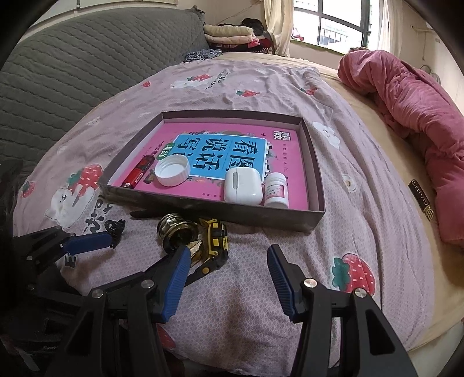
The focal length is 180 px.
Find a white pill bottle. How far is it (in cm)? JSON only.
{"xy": [276, 191], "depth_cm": 18.7}
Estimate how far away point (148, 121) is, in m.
0.38
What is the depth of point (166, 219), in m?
0.18
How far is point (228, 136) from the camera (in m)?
0.31
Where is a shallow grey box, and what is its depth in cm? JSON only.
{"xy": [297, 220], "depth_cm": 17.9}
